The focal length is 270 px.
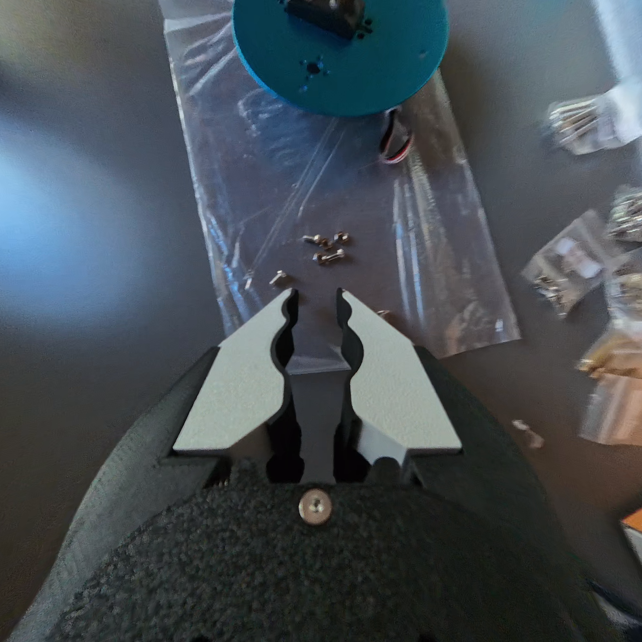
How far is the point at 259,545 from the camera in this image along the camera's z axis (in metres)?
0.045

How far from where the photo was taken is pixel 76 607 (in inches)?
1.54

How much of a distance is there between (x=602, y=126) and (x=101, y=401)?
36.0 centimetres

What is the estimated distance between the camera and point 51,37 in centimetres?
17.9

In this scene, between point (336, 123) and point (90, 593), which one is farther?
point (336, 123)

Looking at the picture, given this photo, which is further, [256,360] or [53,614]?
[256,360]

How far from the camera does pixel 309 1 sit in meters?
0.142

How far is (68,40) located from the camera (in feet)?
0.589

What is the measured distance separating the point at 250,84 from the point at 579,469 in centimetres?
31.5

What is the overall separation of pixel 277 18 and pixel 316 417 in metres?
0.225

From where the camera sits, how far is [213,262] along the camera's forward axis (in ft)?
0.540

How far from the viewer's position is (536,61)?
0.189 meters

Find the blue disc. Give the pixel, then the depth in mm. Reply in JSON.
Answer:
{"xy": [338, 59], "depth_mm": 148}

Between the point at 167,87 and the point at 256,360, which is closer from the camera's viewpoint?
the point at 256,360

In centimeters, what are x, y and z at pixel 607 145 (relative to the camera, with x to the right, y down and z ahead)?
(19.2, -11.8, 18.1)

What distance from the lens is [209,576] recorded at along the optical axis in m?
0.042

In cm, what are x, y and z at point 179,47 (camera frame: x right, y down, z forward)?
(-9.5, -18.4, 18.1)

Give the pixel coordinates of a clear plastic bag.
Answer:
(347, 194)

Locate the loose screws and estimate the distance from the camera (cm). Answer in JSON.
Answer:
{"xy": [332, 256], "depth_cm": 16.6}

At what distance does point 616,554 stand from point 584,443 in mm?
60
